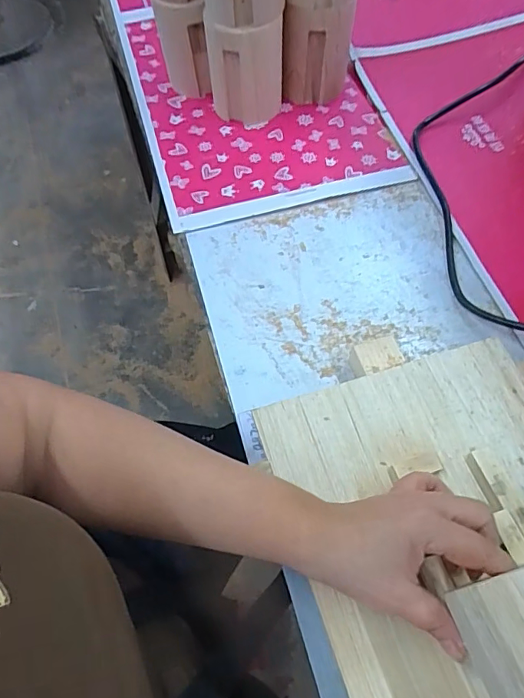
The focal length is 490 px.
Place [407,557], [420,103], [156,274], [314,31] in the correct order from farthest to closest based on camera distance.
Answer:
[156,274] > [420,103] > [314,31] > [407,557]

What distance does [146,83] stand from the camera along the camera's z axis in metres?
0.651

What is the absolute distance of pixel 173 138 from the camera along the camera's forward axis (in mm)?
591

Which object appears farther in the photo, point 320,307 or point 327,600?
point 320,307

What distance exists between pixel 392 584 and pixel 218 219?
15.11 inches

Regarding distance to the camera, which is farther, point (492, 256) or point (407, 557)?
point (492, 256)

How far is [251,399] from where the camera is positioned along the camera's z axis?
0.412m

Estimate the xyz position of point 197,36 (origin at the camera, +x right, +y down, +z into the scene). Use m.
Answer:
(-0.073, -0.345, 0.579)

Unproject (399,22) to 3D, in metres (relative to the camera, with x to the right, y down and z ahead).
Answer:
(0.187, -0.439, 0.710)

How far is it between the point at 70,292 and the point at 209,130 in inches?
35.45

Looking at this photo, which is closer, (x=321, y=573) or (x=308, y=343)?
(x=321, y=573)

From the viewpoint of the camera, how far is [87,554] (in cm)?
21.6

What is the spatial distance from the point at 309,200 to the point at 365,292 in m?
0.128

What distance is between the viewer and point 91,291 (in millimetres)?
1345

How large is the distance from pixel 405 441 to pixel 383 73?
53.7 centimetres

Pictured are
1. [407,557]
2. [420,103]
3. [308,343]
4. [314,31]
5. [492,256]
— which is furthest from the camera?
[420,103]

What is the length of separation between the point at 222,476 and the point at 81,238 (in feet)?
4.450

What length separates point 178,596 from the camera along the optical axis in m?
0.370

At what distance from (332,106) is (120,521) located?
1.754 feet

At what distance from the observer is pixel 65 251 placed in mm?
1447

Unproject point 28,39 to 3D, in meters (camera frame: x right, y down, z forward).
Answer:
(-0.857, -1.116, 1.884)

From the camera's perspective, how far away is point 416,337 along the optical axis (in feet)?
1.452

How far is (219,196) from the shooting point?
533 mm
